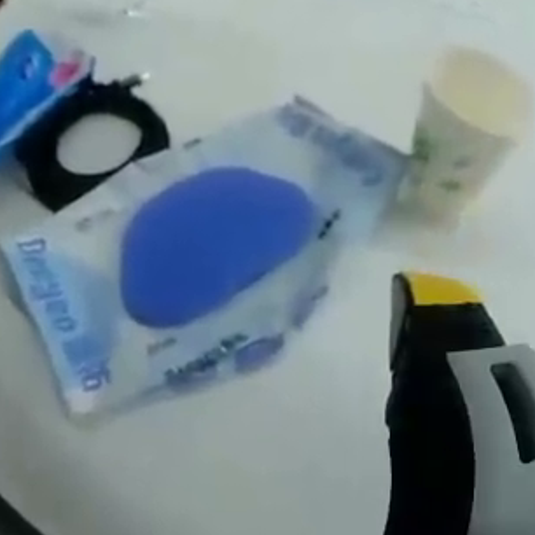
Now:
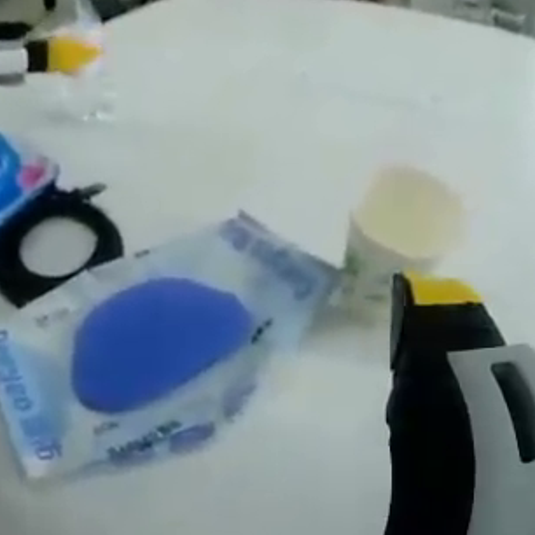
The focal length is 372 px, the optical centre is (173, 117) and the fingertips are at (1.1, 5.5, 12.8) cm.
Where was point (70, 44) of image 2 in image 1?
out of view
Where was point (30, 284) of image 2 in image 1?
[69, 184]
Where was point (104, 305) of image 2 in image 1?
[152, 201]
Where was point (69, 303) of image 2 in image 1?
[113, 202]
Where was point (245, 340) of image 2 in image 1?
[312, 235]
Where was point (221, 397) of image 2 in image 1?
[289, 303]
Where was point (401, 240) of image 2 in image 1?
[479, 114]
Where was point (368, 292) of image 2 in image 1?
[440, 179]
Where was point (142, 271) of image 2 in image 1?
[193, 162]
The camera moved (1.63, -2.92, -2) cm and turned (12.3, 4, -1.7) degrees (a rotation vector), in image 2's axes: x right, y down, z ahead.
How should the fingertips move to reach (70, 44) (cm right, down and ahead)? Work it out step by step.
In image 1: out of view, so can't triangulate
Estimated depth ≈ 32.4 cm
Right of the camera ≈ -9.3 cm
Down from the camera ≈ -6.6 cm
Offset = (right, down, depth) - fingertips = (-9.3, -6.6, 32.4) - (1.1, 5.5, 12.8) = (-10.4, -12.1, 19.6) cm
Between the fingers? no
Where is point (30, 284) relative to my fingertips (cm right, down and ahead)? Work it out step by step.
In image 1: (69, 184)
Lens distortion: too large to triangulate
Estimated depth ≈ 22.9 cm
Right of the camera ≈ -10.1 cm
Down from the camera ≈ 11.7 cm
Offset = (right, down, depth) - fingertips = (-10.1, 11.7, 22.9) - (1.1, 5.5, 12.8) = (-11.2, 6.2, 10.1) cm
Between the fingers? no
